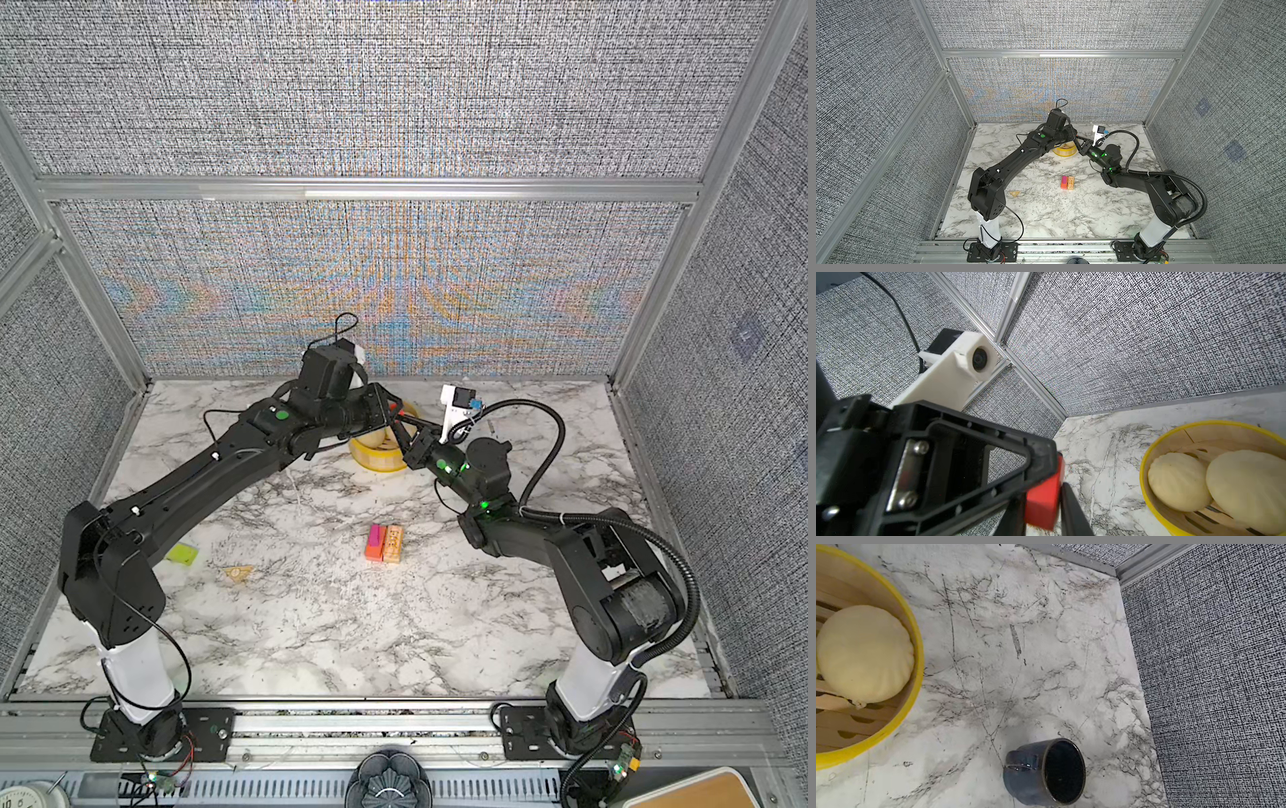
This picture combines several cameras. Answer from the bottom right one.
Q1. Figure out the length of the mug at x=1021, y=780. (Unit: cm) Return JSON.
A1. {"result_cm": 9.2}

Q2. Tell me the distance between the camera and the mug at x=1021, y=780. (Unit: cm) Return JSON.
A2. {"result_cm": 34.9}

